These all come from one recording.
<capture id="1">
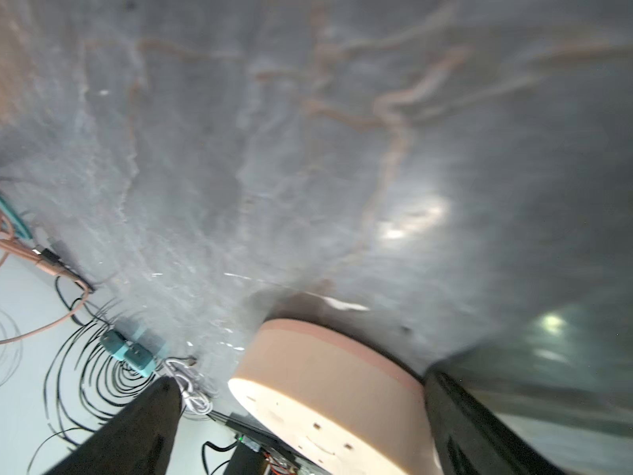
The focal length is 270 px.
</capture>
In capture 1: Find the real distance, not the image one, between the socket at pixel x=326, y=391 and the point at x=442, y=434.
39mm
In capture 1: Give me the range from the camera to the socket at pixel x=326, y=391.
92mm
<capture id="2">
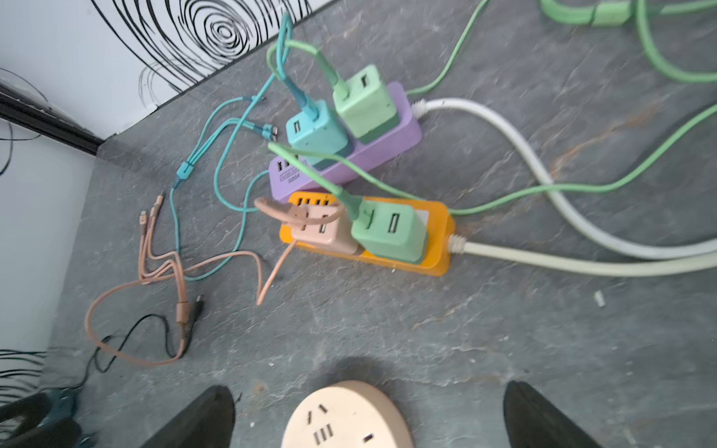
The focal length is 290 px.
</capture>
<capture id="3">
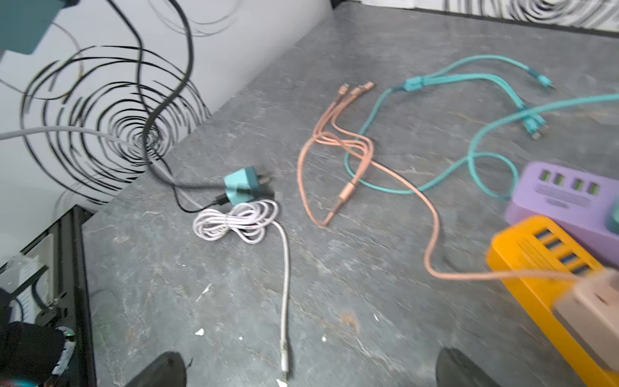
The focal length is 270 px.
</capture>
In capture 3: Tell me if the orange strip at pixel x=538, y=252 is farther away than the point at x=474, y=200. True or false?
false
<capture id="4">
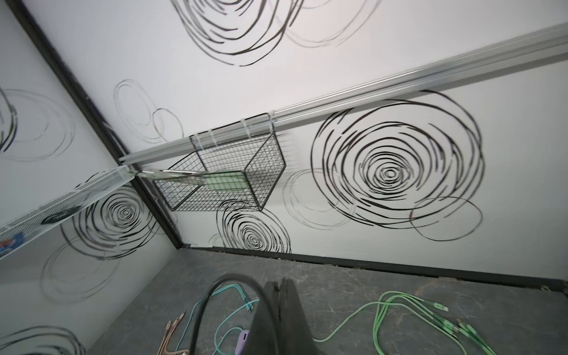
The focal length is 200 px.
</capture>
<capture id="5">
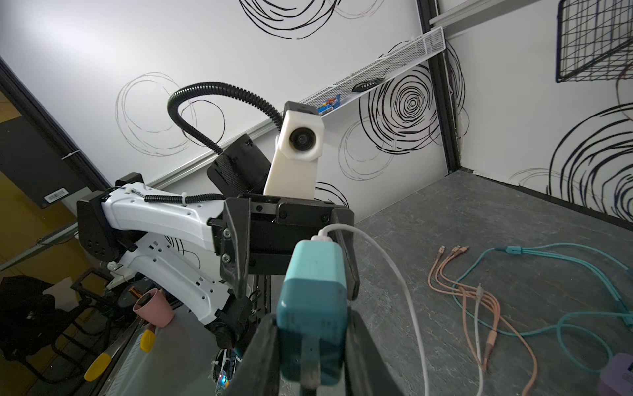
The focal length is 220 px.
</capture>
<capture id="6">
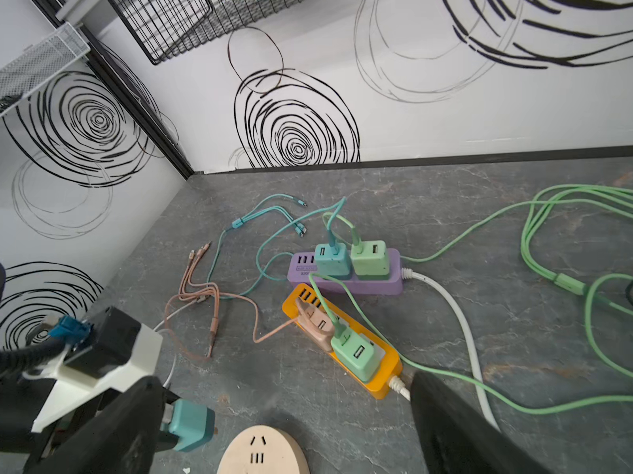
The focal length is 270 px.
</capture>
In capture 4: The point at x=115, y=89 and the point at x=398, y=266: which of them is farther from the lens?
the point at x=115, y=89
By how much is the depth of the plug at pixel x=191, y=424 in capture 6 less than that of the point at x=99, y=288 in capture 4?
458mm
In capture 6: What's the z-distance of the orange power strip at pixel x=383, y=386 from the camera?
282mm
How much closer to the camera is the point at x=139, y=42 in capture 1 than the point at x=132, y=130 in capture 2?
515mm
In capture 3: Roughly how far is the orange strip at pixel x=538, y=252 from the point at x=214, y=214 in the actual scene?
364mm
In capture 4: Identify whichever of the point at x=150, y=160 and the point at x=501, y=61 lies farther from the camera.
the point at x=150, y=160
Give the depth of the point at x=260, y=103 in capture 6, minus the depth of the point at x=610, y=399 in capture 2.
406mm
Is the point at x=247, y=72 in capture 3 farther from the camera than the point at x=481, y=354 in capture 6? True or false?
true
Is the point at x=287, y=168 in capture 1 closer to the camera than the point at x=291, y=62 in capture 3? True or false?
true
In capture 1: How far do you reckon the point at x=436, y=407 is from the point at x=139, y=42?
132mm
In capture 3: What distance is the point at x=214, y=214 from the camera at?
391mm
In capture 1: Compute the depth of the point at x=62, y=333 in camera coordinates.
576mm
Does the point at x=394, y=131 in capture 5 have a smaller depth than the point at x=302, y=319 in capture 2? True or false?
false
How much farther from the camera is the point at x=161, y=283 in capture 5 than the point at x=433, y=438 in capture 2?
205mm
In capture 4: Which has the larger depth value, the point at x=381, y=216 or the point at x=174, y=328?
the point at x=174, y=328
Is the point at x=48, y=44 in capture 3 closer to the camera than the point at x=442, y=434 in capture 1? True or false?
false
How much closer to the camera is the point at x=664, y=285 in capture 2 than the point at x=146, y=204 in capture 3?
308mm
